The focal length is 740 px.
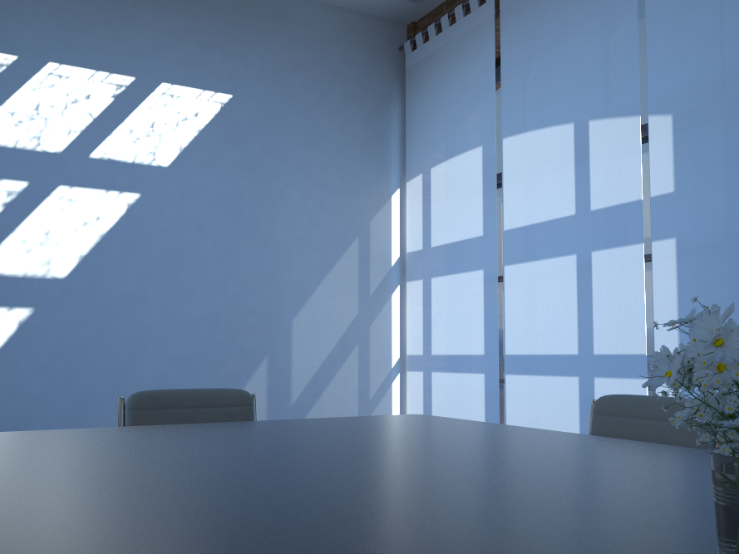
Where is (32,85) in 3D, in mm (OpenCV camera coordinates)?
(-2296, -1305, 5068)

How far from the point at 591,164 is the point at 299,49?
276 cm

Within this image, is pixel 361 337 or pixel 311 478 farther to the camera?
pixel 361 337

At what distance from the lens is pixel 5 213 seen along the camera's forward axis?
4.91 m

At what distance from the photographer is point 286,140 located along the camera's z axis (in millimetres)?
5962

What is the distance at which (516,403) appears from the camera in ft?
16.3

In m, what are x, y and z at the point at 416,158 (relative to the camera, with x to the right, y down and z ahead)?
(0.39, -1.00, 6.25)

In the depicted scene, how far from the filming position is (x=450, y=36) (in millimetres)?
5908

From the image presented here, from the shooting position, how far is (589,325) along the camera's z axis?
14.5 feet

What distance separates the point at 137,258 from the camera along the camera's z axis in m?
5.30

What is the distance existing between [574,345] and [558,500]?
11.3 feet

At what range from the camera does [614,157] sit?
4.34 metres

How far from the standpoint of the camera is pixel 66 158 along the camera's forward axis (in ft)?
16.8

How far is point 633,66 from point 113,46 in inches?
140

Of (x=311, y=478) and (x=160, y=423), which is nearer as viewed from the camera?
(x=311, y=478)

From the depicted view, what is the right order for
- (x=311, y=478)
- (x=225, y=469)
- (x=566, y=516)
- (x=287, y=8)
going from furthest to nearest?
1. (x=287, y=8)
2. (x=225, y=469)
3. (x=311, y=478)
4. (x=566, y=516)

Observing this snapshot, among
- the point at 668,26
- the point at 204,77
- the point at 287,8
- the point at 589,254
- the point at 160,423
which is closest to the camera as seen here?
the point at 160,423

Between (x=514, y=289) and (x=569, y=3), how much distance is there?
1872 millimetres

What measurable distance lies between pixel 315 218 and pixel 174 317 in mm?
1408

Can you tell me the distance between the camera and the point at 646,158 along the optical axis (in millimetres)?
4838

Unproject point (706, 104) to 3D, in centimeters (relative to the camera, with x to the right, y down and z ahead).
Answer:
(174, -89, 383)

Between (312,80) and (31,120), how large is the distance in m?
2.20

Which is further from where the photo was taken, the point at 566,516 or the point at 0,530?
the point at 566,516
